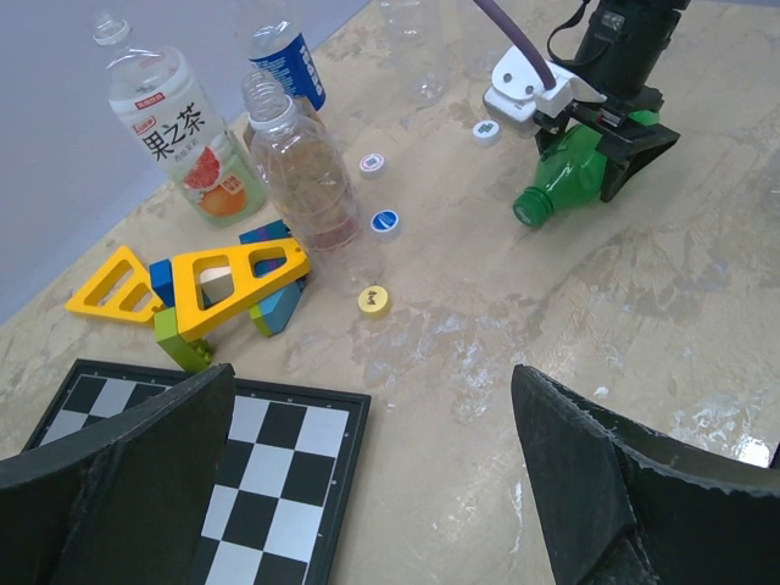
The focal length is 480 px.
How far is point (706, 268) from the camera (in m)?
0.387
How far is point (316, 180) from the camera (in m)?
0.337
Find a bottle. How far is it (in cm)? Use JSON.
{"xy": [159, 100], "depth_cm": 42.4}
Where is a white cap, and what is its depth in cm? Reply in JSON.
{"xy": [485, 133], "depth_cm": 52.0}
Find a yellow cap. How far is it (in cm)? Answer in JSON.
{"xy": [374, 304], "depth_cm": 43.3}
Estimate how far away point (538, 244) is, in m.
0.439
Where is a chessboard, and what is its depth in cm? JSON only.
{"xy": [277, 506], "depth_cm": 34.3}
